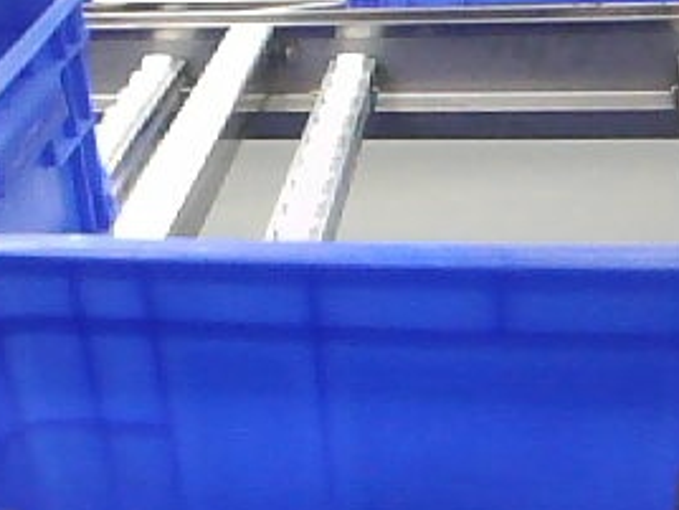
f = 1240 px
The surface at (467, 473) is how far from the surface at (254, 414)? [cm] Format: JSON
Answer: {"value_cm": 8.8}
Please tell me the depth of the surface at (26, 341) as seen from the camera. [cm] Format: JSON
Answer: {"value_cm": 49.3}
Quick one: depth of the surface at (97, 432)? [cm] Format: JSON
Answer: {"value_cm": 51.3}
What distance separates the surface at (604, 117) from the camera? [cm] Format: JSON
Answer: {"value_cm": 111.5}
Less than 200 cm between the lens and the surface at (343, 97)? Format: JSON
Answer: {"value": true}
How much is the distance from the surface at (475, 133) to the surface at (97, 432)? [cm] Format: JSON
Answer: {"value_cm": 68.6}
